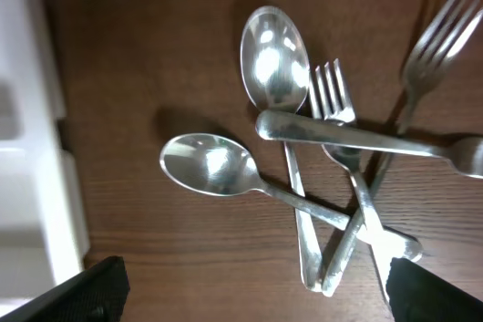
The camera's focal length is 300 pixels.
Of the two sideways gaps around the long metal handle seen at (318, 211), is the gap to the left border the smaller one? -> No.
Swiping the long metal handle away from the gripper: right or left, from the camera's view? -> Right.
